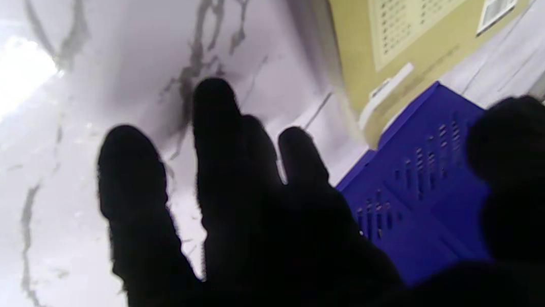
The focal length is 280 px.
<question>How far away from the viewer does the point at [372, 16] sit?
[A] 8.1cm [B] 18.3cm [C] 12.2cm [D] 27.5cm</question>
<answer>C</answer>
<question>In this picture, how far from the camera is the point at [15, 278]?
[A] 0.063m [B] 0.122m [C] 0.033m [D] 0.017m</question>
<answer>B</answer>
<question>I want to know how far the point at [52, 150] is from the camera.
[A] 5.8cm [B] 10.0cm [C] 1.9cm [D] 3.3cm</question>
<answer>B</answer>
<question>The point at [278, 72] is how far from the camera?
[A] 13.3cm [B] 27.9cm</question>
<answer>A</answer>
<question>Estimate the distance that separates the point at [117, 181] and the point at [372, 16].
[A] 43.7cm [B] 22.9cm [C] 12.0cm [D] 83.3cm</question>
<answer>C</answer>
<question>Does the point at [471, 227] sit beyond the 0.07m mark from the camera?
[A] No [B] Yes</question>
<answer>B</answer>
